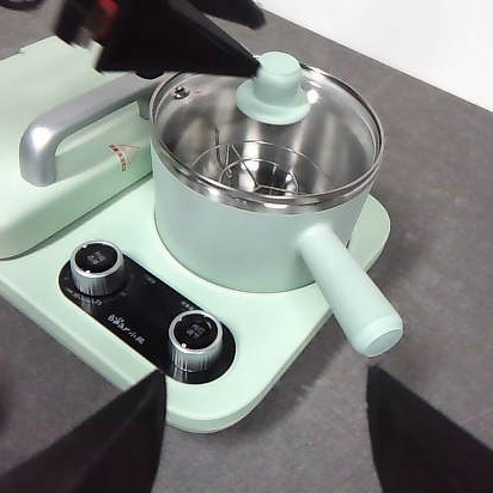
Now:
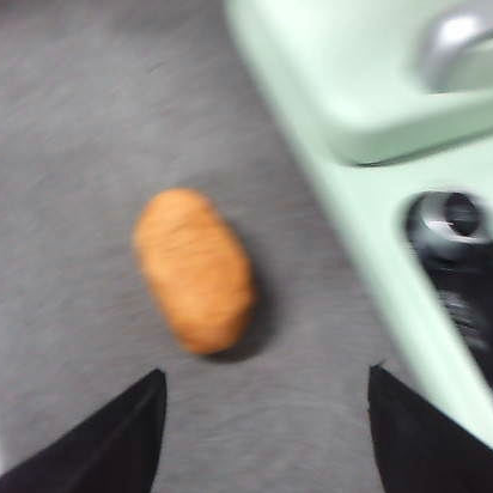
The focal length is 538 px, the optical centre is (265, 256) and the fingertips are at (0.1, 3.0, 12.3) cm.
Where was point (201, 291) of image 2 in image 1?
out of view
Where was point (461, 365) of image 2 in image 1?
[138, 360]
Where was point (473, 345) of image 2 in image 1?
[137, 343]
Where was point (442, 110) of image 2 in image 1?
[62, 193]
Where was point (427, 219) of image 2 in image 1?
[82, 271]
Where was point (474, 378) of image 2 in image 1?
[152, 364]
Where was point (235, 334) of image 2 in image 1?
out of view
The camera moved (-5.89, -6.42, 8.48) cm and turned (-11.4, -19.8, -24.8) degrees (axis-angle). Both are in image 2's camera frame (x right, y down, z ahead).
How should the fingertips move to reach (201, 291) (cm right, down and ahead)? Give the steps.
In image 1: out of view, so can't triangulate
Estimated depth ≈ 26.5 cm
Right of the camera = (x - centre x) * depth / focal length = (201 - 265) * 26.5 / 538 = -3.2 cm
Down from the camera = (y - centre y) * depth / focal length = (291 - 256) * 26.5 / 538 = 1.7 cm
From the fingertips = (right, down, depth) - fingertips = (-3.2, 1.7, 26.5) - (0.1, 3.0, 12.3) = (-3.3, -1.3, 14.2) cm
Would closing now pinch that exact spot? no
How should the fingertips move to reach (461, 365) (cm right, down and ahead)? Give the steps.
In image 1: (138, 360)
Lens distortion: small
With the camera's turn undone = (138, 360) rotated by (11.4, 19.8, 24.8) degrees = (314, 232)
Shift in x = 314 - 461 = -147 px
Pixels from centre = 314 - 265 = 49 px
Depth = (focal length * move right - pixels from centre * move ahead) / shift = (538 * (-5.89) - 49 * 8.48) / (-147) = (-3168.82 - 415.52) / (-147) = -3584.34 / (-147) = 24.4 cm
Right of the camera = (x - centre x) * depth / focal length = (461 - 265) * 24.4 / 538 = 8.9 cm
Down from the camera = (y - centre y) * depth / focal length = (365 - 256) * 24.4 / 538 = 4.9 cm
From the fingertips = (right, down, depth) - fingertips = (8.9, 4.9, 24.4) - (0.1, 3.0, 12.3) = (8.8, 1.9, 12.1) cm
Would closing now pinch that exact spot? no
